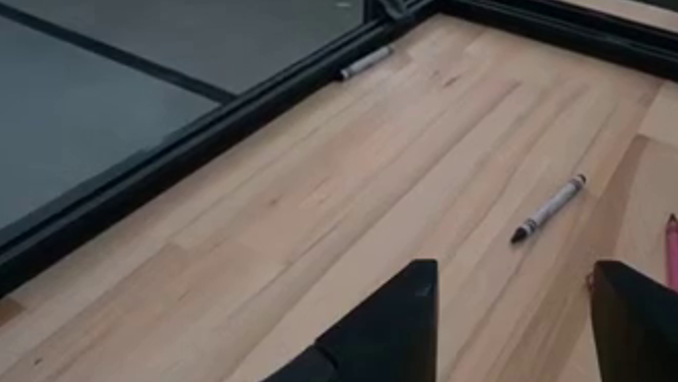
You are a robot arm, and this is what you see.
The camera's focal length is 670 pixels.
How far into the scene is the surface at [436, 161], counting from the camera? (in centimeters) 49 cm
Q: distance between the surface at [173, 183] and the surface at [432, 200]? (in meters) 0.17 m
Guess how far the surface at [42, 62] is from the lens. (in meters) 2.40 m
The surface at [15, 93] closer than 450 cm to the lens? Yes
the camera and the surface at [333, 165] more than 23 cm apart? Yes
